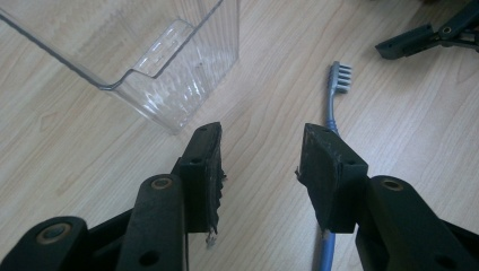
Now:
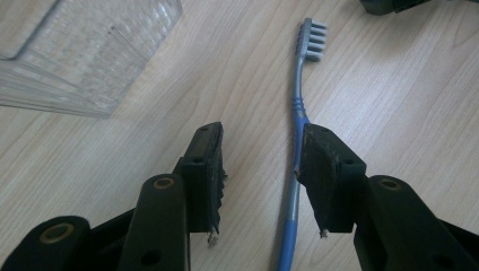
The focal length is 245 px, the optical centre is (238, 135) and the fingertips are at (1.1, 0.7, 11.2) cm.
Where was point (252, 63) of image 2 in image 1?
[293, 95]
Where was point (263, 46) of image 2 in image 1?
[301, 82]
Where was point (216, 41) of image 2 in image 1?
[264, 78]
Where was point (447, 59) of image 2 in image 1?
[454, 92]
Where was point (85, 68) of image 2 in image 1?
[163, 95]
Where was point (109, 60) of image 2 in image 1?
[181, 90]
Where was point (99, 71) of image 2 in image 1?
[174, 98]
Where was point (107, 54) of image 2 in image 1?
[179, 86]
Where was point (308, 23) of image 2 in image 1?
[337, 64]
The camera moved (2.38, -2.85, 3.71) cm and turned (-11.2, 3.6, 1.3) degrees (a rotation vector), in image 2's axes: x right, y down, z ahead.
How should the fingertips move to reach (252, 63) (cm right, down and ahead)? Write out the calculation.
Same point in image 1: (293, 95)
Lens distortion: small
Corrected for the turn = (293, 95) rotated by (11.2, -3.6, -1.3) degrees = (278, 43)
Disparity in x = 278 − 252 = 26 px
Pixels from centre = 278 − 238 = 40 px
Depth = (focal length × move right − pixels from centre × move ahead) / disparity = (245 × 2.38 − 40 × 3.71) / 26 = (583.1 − 148.4) / 26 = 434.7 / 26 = 16.7 cm
Right of the camera = (x − centre x) × depth / focal length = (252 − 238) × 16.7 / 245 = 1.0 cm
Down from the camera = (y − centre y) × depth / focal length = (63 − 135) × 16.7 / 245 = -4.9 cm
Offset = (right, down, depth) − fingertips = (1.0, -4.9, 16.7) − (1.1, 0.7, 11.2) = (-0.1, -5.6, 5.5) cm
Between the fingers? no
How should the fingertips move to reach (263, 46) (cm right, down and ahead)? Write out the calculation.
Same point in image 1: (301, 82)
Lens distortion: small
Corrected for the turn = (301, 82) rotated by (11.2, -3.6, -1.3) degrees = (286, 29)
Disparity in x = 286 − 263 = 23 px
Pixels from centre = 286 − 238 = 48 px
Depth = (focal length × move right − pixels from centre × move ahead) / disparity = (245 × 2.38 − 48 × 3.71) / 23 = (583.1 − 178.08) / 23 = 405.02 / 23 = 17.6 cm
Right of the camera = (x − centre x) × depth / focal length = (263 − 238) × 17.6 / 245 = 1.8 cm
Down from the camera = (y − centre y) × depth / focal length = (46 − 135) × 17.6 / 245 = -6.4 cm
Offset = (right, down, depth) − fingertips = (1.8, -6.4, 17.6) − (1.1, 0.7, 11.2) = (0.7, -7.1, 6.4) cm
Between the fingers? no
